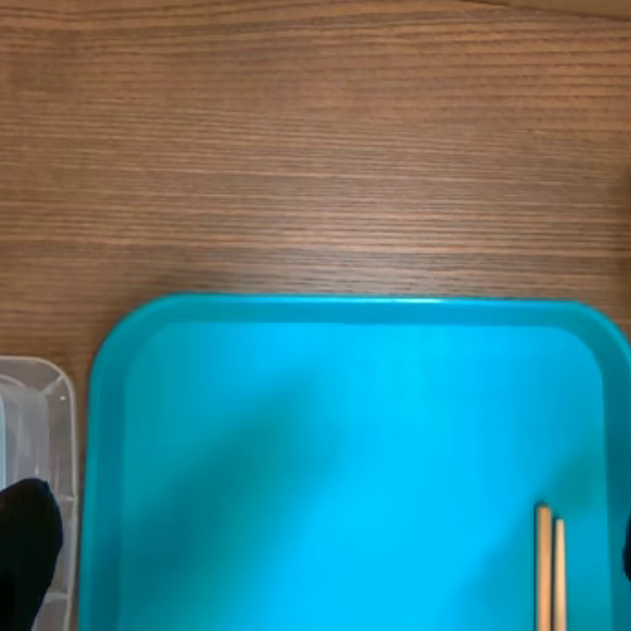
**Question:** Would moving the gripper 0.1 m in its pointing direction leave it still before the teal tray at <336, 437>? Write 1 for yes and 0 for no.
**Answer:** 1

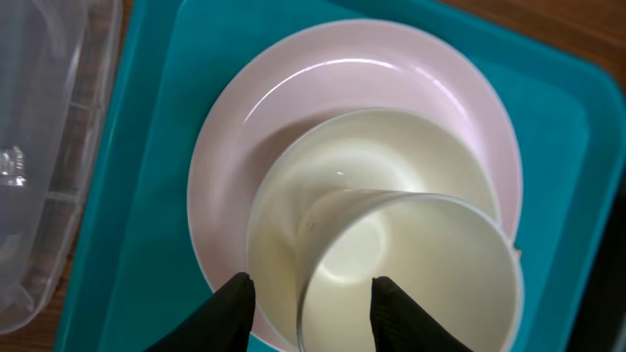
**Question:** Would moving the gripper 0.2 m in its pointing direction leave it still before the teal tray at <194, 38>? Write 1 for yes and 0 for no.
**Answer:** 0

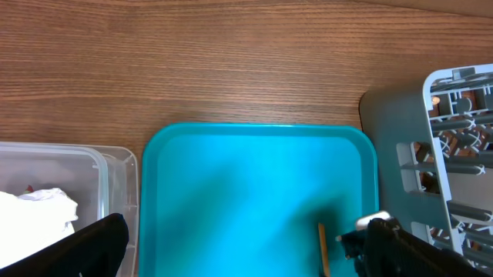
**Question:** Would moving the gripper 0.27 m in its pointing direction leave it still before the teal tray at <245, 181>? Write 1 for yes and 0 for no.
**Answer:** 0

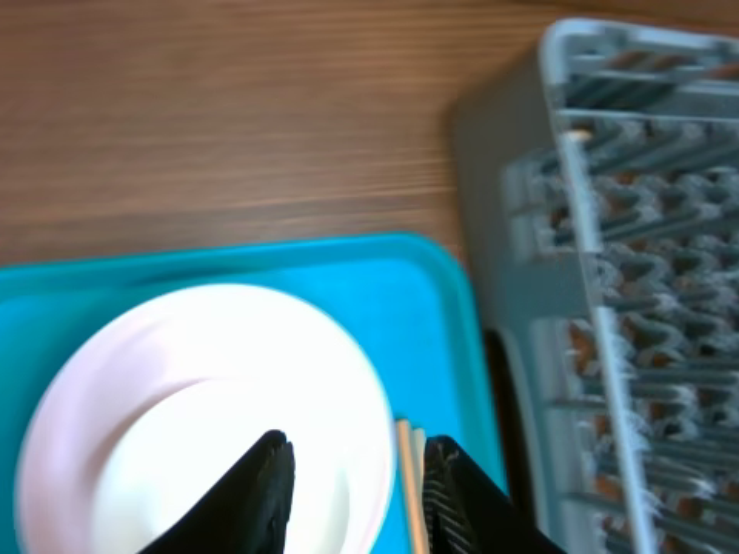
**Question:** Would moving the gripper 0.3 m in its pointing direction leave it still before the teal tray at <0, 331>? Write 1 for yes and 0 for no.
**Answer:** 0

